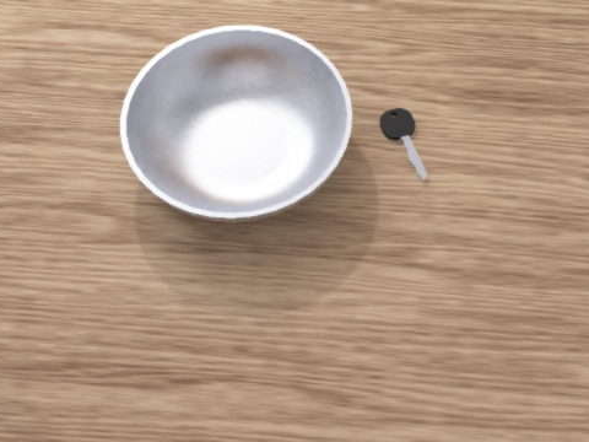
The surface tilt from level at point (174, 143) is 28°.
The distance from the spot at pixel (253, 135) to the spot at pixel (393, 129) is 9.0 centimetres.
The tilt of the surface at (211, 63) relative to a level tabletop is 49°.
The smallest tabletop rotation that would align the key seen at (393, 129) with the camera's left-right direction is 72°.
